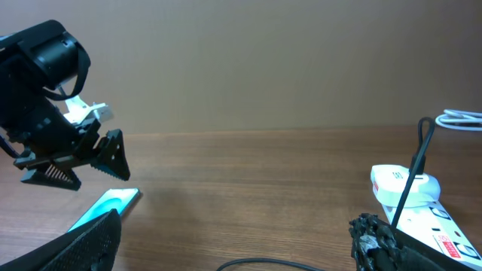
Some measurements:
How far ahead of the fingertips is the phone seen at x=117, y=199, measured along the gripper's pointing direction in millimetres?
262mm
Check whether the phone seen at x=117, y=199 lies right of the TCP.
no
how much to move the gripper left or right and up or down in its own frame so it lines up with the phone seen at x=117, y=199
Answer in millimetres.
left by 210mm, down by 204mm
